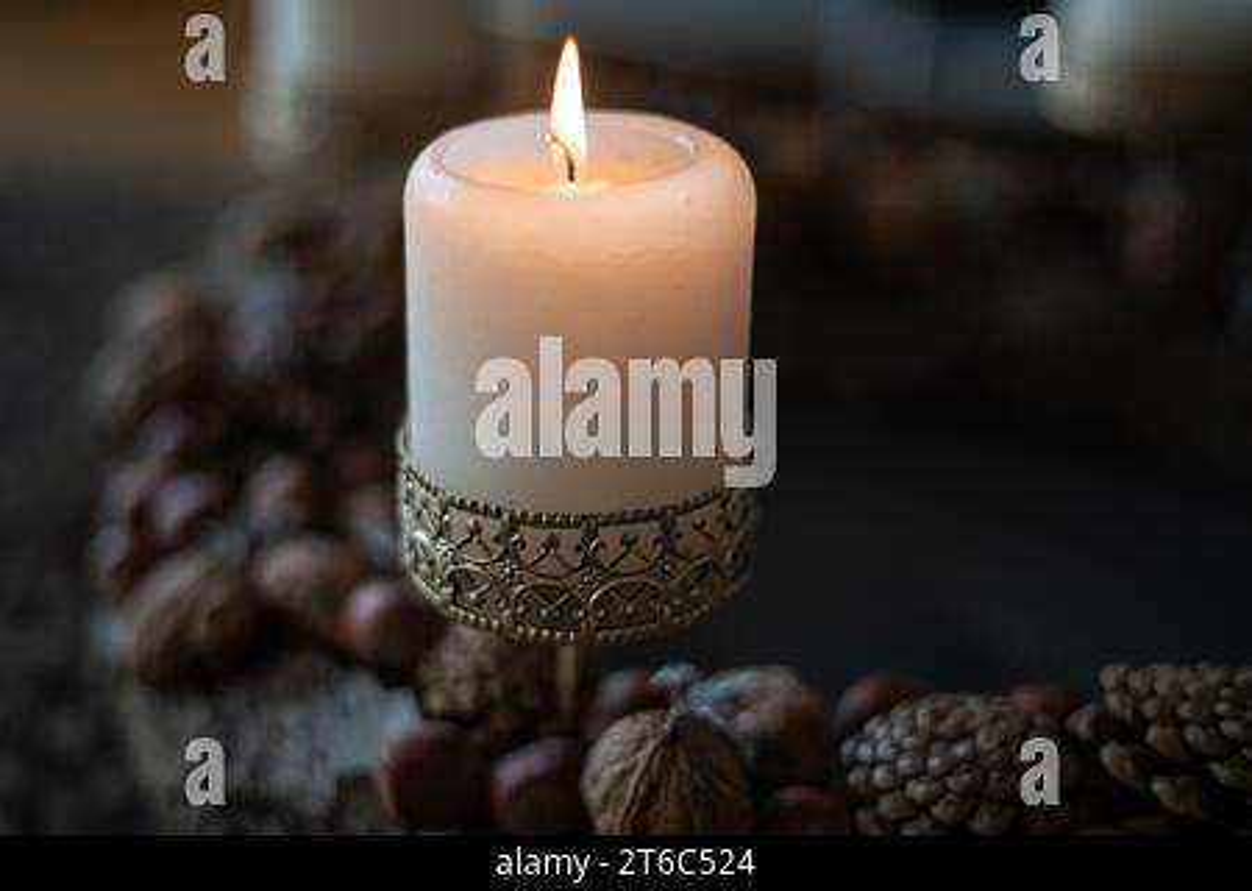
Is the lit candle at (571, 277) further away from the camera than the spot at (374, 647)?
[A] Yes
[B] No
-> [B] No
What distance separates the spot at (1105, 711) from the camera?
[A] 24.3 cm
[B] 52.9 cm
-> [B] 52.9 cm
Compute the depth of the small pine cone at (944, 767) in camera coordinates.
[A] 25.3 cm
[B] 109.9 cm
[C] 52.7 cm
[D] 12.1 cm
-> [C] 52.7 cm
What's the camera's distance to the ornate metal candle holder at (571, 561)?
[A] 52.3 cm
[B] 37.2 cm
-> [A] 52.3 cm
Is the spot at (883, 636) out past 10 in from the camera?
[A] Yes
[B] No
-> [A] Yes
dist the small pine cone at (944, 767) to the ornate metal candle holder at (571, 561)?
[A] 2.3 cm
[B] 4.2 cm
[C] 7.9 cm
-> [C] 7.9 cm
